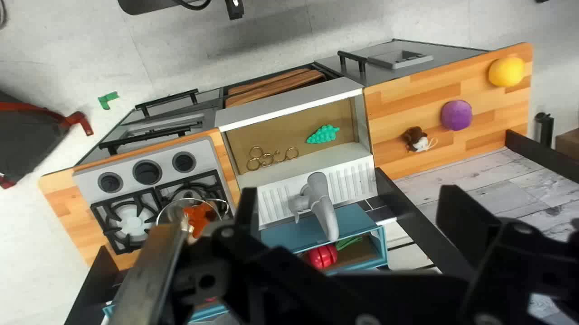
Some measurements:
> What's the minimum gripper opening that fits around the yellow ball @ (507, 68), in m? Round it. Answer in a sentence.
The yellow ball @ (507, 68) measures 0.07m across.
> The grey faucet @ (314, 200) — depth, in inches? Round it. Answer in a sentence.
The grey faucet @ (314, 200) sits 27in from the camera.
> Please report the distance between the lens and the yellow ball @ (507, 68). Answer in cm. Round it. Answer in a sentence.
The distance from the camera to the yellow ball @ (507, 68) is 73cm.
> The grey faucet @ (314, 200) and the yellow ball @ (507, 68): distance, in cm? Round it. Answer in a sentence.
The direct distance between the grey faucet @ (314, 200) and the yellow ball @ (507, 68) works out to 52cm.
